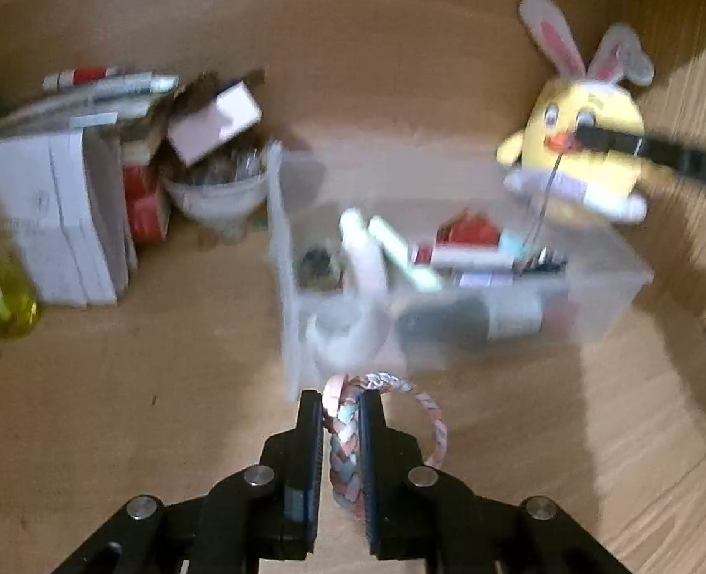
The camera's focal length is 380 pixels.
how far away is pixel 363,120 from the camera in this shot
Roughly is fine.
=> It's roughly 15 in from the lens.
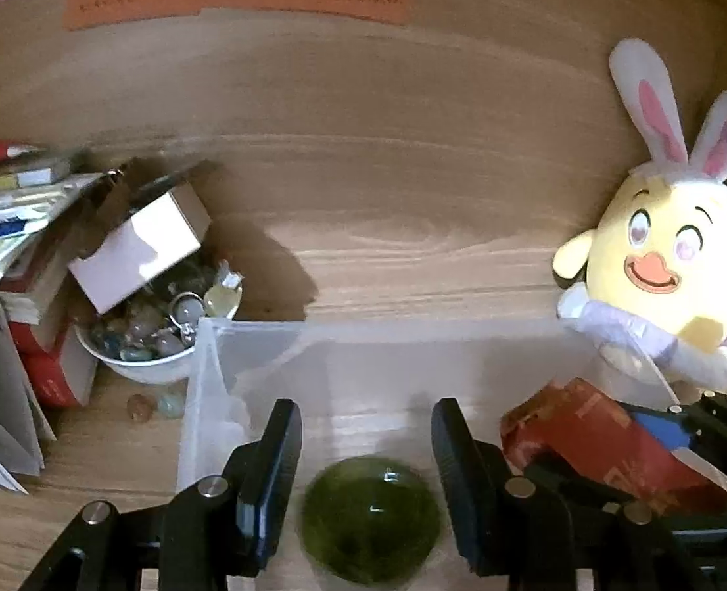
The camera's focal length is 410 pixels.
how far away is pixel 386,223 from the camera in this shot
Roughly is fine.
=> It's roughly 12 in from the lens.
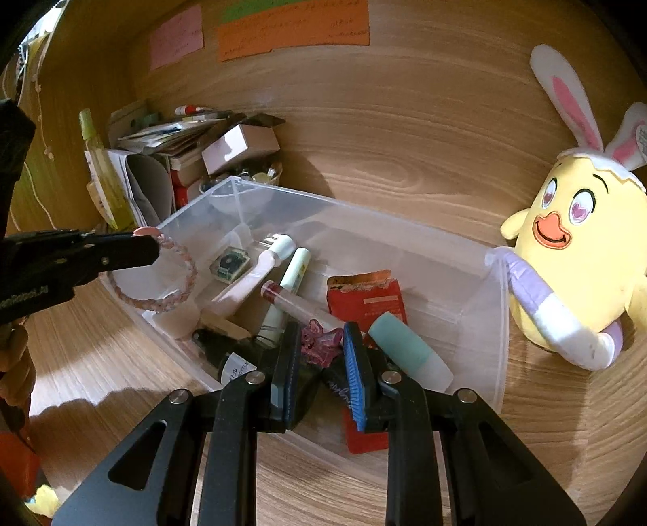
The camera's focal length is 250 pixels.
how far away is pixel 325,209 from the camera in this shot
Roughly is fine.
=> It's roughly 8 in from the lens.
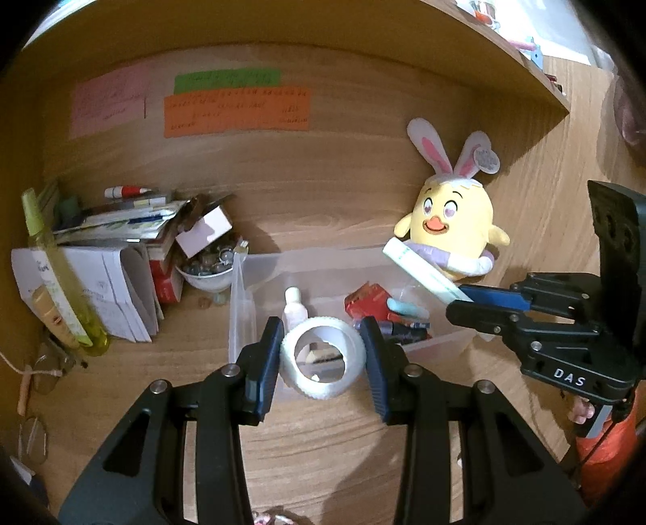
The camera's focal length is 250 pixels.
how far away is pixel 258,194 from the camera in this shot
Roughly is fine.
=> It's roughly 14 in from the lens.
